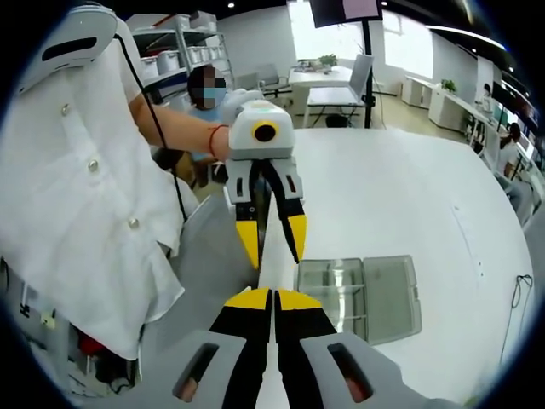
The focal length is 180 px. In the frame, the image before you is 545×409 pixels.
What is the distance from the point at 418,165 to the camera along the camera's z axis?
478mm

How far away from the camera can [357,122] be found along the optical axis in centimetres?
207.2

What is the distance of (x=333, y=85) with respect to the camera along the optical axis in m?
1.667

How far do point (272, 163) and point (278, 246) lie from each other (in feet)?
0.723

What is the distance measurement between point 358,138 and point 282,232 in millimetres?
516

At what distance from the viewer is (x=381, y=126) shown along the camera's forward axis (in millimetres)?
2103

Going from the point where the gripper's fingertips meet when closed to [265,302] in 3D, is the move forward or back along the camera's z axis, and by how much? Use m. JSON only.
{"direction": "back", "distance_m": 0.037}

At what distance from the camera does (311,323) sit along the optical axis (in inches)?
2.68

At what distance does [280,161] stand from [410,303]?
1.107ft

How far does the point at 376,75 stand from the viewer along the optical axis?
2.949 m

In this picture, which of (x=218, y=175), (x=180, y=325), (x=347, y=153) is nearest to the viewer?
(x=180, y=325)

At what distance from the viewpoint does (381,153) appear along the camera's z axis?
0.546 meters

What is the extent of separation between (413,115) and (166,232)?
13.684 ft

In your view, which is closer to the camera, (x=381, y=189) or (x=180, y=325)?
(x=180, y=325)

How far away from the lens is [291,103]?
10.366ft

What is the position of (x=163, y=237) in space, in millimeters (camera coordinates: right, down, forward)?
(-143, 37, 202)

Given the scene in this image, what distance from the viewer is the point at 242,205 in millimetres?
187

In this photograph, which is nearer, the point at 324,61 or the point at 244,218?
the point at 244,218

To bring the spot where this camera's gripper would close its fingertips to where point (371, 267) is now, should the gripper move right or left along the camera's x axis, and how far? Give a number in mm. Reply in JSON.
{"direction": "right", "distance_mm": 179}

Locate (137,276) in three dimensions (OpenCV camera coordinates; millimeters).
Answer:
(-156, 78, 153)

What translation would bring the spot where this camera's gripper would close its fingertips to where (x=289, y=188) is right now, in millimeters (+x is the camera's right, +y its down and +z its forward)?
(14, -84, 78)

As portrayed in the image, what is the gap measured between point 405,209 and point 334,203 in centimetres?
20.4

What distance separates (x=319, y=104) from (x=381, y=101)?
369.3cm

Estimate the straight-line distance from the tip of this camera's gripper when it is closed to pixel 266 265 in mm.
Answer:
243

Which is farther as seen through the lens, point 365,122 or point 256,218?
point 365,122

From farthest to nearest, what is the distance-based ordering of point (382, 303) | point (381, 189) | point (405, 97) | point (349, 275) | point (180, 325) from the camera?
1. point (405, 97)
2. point (381, 189)
3. point (349, 275)
4. point (382, 303)
5. point (180, 325)

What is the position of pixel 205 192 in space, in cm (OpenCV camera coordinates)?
(-69.7, -17.1, 177.4)
